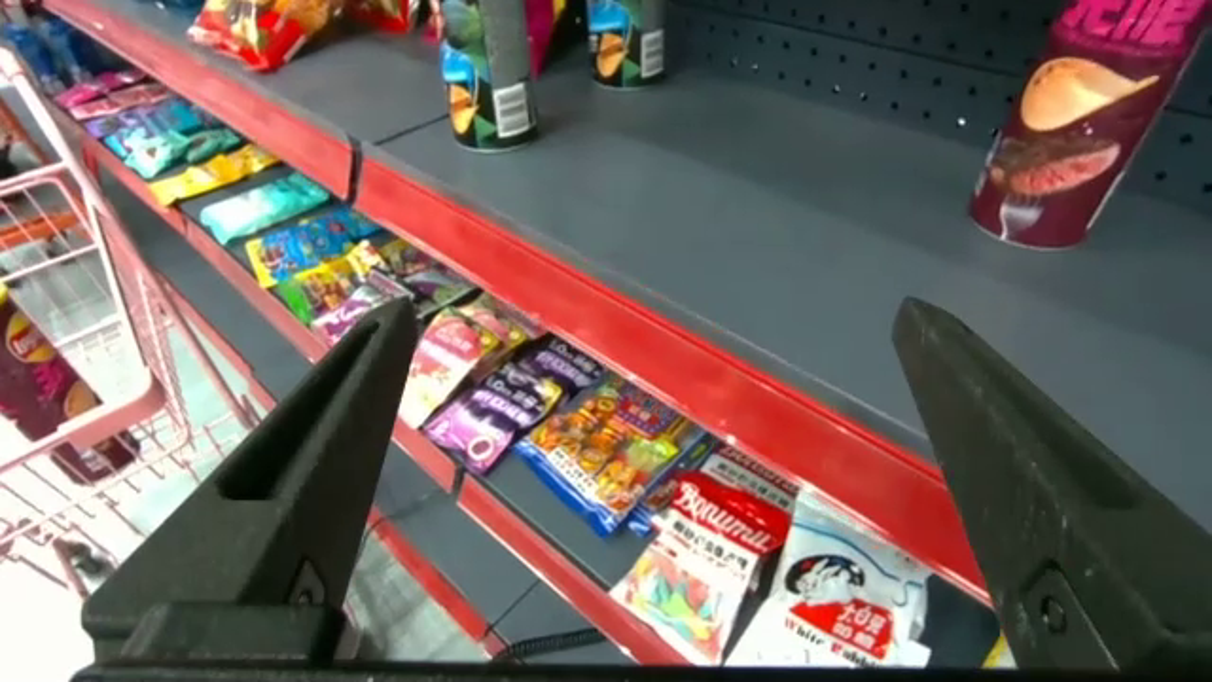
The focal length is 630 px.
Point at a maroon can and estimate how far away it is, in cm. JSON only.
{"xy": [1051, 133], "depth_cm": 31.1}
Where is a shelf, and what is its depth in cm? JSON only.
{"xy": [758, 228], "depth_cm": 36.6}
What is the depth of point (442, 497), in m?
1.141
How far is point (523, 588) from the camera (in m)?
1.027
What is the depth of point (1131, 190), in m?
0.401
